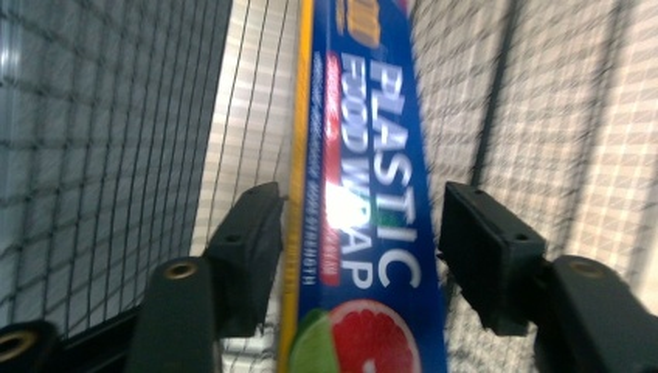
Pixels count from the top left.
| straight-line distance pixel (280,94) to pixel (261,229) (inches) | 8.2 |
| front-most of pixel (261,229), pixel (517,179) | pixel (261,229) |
| measured depth of pixel (225,306) (inches) | 2.8 |
